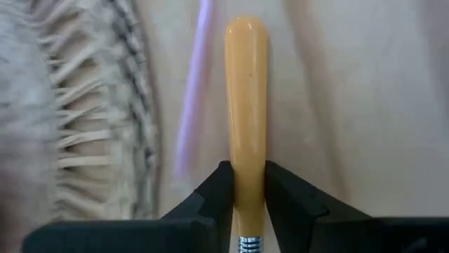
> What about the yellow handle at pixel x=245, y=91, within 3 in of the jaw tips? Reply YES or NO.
YES.
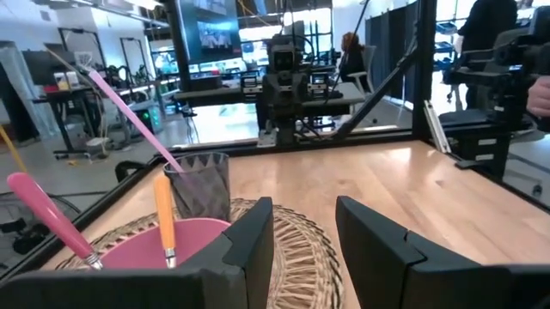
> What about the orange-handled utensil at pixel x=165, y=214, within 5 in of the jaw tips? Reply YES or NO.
NO.
